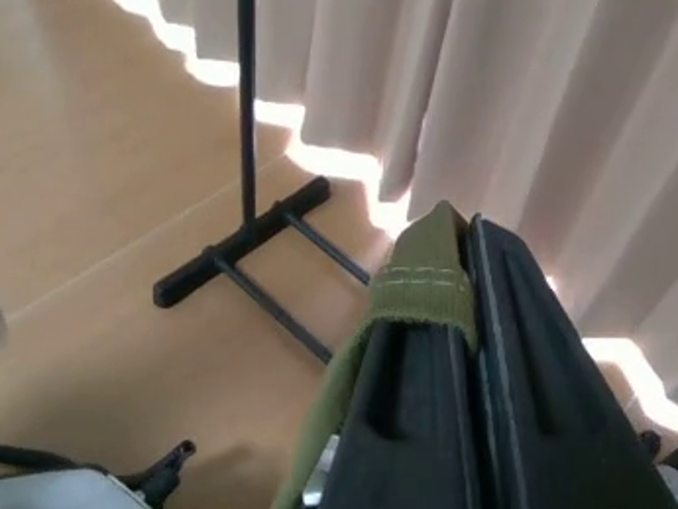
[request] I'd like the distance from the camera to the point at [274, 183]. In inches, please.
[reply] 49.2 inches or so.
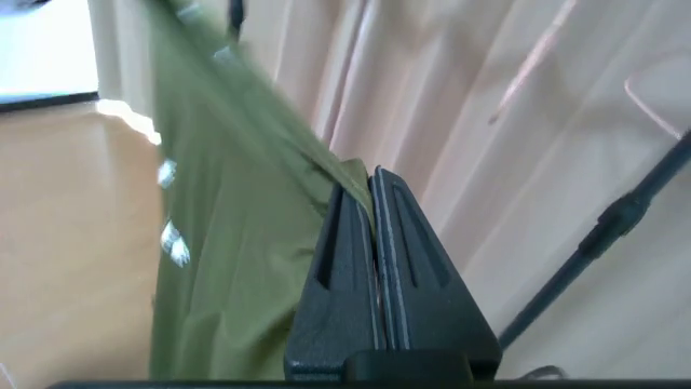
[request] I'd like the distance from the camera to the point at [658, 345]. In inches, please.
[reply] 27.9 inches or so.
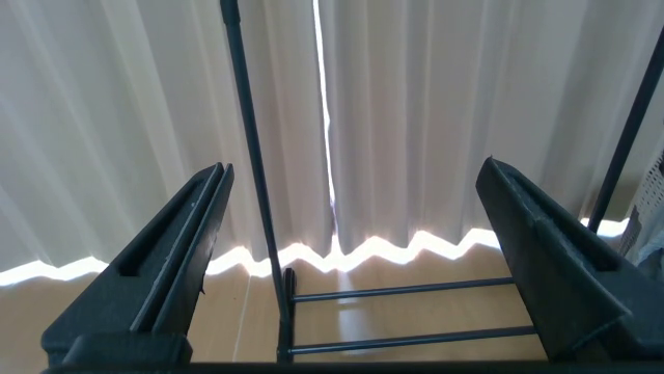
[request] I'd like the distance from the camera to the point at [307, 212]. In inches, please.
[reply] 42.0 inches or so.
